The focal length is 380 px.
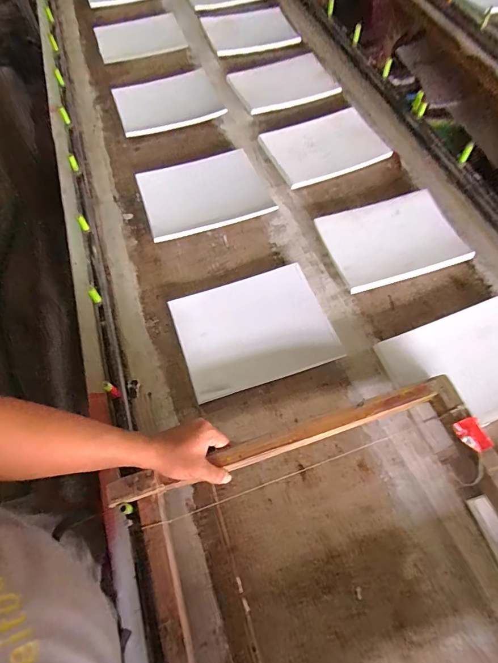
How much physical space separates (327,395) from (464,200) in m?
0.546

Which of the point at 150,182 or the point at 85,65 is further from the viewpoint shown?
the point at 85,65

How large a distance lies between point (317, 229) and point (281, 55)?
0.628 meters

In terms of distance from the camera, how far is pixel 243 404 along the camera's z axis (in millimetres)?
651

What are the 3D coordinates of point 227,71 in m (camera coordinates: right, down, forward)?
(-0.059, -0.701, 1.034)

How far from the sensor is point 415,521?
0.563 m

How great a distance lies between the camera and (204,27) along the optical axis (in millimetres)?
1134

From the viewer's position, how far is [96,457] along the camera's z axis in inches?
18.90

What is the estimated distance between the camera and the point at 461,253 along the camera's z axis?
2.491 ft

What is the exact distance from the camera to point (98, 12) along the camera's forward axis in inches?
45.96

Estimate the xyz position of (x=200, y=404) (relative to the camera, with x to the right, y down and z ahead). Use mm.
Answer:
(-82, 124, 648)

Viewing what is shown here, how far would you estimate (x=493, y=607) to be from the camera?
50.3 centimetres

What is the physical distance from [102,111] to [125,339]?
0.660m

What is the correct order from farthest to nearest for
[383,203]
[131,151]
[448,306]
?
[131,151], [383,203], [448,306]

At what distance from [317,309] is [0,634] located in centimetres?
58.9

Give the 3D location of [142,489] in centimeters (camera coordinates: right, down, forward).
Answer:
(-14.5, 21.5, 52.0)

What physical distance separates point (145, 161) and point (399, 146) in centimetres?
61.2

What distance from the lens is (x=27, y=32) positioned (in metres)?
1.813

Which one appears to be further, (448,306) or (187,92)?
(187,92)

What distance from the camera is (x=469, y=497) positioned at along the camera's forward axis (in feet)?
1.855

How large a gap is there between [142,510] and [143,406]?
0.182 metres

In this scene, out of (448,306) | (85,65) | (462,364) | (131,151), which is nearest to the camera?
(462,364)

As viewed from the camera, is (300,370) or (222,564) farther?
(300,370)
